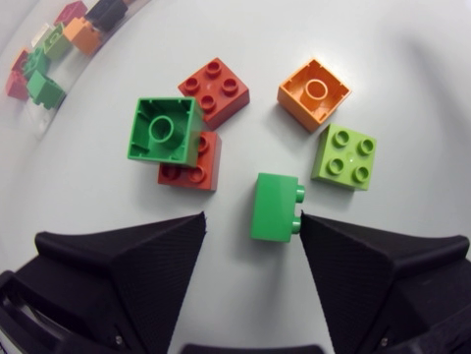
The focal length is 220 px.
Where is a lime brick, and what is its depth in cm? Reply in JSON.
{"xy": [345, 156], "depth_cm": 11.7}
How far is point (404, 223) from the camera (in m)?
0.127
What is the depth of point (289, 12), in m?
0.153
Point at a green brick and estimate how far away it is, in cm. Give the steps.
Location: (276, 206)
Edges: (273, 241), (282, 175)
Span in the image = sqrt((282 - 273)^2 + (241 - 175)^2) = 67 px
Real span: about 3.2 cm
Distance from the camera = focal length * real span / span in the image = 220 * 3.2 / 67 = 10.5 cm
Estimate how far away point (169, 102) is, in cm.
10.1
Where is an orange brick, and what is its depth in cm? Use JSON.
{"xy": [313, 92], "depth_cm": 13.0}
